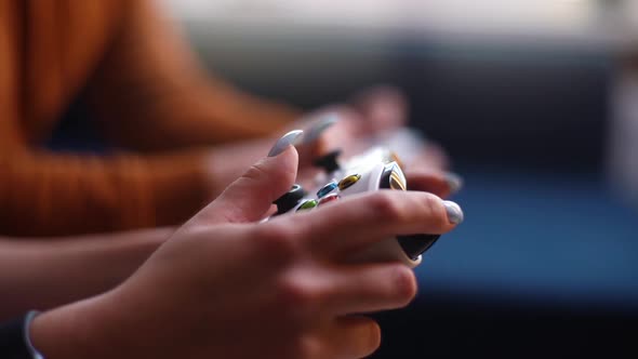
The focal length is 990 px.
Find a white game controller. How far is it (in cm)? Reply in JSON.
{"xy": [355, 184], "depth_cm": 49.1}
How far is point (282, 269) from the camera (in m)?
0.44
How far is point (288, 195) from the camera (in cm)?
49.0
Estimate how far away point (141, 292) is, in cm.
45.9
